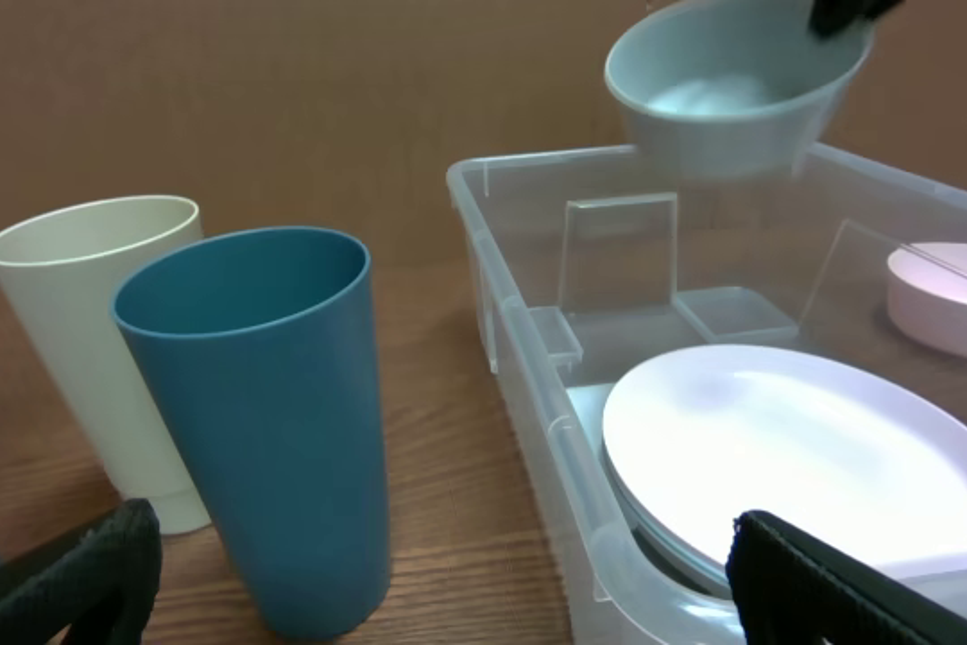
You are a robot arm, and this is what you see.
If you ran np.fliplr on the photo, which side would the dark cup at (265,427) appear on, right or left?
Right.
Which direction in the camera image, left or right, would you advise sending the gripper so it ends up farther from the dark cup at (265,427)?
Right.
